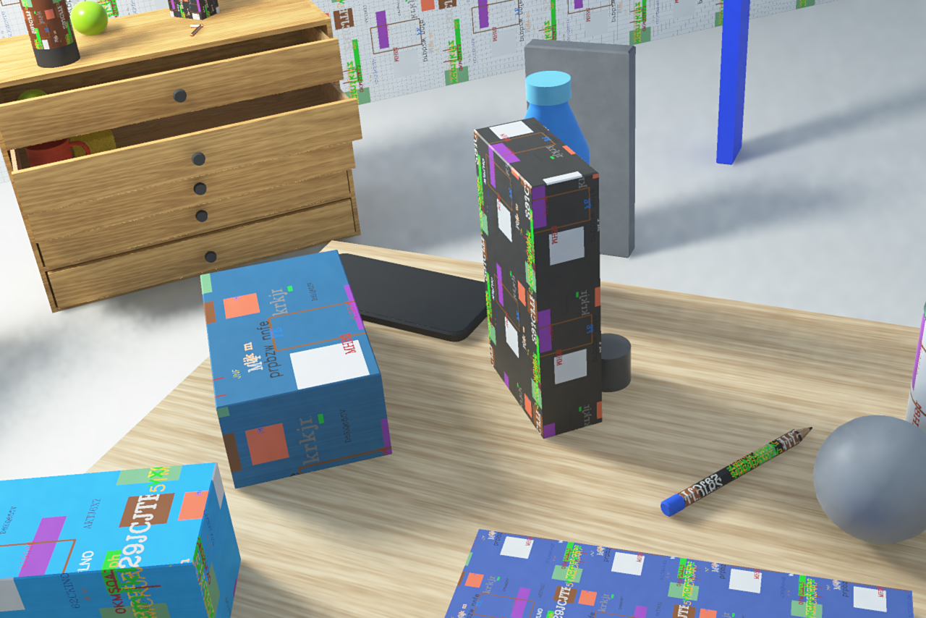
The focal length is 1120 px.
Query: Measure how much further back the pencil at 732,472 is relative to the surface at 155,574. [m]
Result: 0.117 m
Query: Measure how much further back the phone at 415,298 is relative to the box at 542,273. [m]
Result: 0.200 m
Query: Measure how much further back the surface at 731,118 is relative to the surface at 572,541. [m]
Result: 2.232 m
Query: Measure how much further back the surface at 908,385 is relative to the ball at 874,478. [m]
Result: 0.151 m
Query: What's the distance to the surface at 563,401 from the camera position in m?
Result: 0.682 m
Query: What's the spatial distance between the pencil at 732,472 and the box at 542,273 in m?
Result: 0.158 m
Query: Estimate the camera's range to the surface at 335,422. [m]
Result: 0.667 m
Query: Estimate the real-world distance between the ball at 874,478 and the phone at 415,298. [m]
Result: 0.374 m
